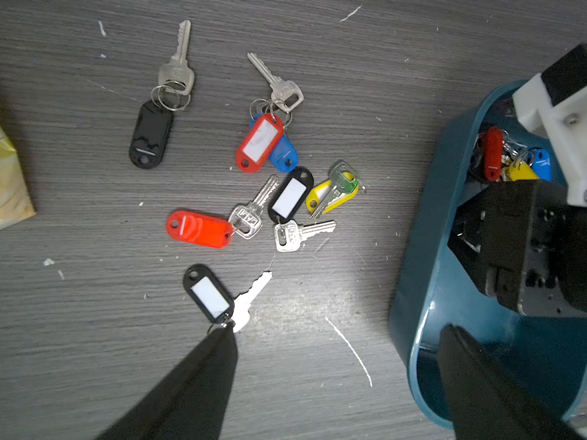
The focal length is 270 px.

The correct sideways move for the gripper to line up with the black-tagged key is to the left.
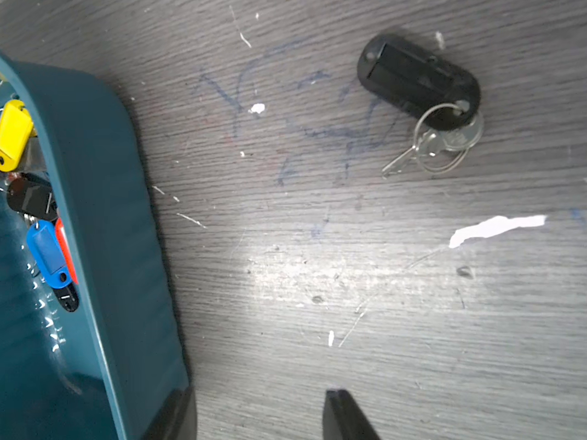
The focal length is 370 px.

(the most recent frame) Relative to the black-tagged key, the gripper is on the left.
